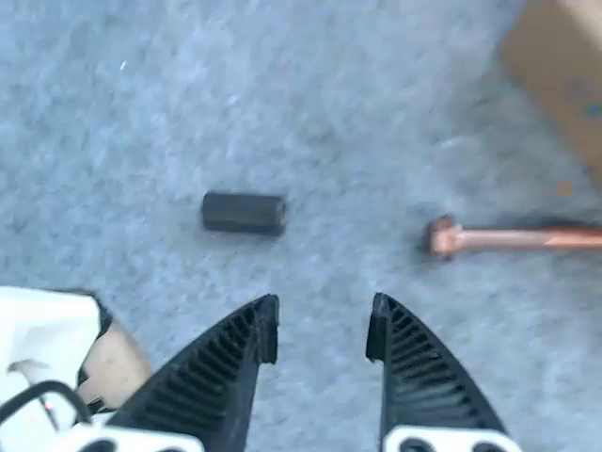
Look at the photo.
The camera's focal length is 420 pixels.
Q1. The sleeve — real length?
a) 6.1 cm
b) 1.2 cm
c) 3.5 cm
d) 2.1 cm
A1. c) 3.5 cm

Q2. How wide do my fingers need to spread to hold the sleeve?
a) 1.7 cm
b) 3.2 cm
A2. a) 1.7 cm

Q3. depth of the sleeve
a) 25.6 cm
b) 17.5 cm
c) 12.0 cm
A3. b) 17.5 cm

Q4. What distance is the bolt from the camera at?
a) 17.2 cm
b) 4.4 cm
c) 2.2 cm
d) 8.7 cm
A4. a) 17.2 cm

